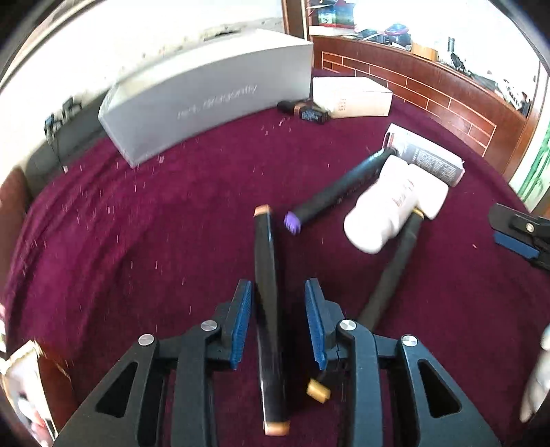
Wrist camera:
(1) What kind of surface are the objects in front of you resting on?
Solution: They're resting on a dark maroon cloth that covers the surface.
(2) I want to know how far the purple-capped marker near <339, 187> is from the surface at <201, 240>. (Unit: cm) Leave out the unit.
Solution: 11.3
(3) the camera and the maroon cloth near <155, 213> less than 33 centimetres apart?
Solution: Yep
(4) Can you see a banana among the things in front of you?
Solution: No, I don't see a banana here.
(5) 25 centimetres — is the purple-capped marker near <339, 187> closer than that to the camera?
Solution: Yep
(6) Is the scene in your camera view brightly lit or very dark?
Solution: Brightly lit
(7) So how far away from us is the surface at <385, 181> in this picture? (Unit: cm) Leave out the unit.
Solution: 13.1
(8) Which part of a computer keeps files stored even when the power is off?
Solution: The hard drive or SSD
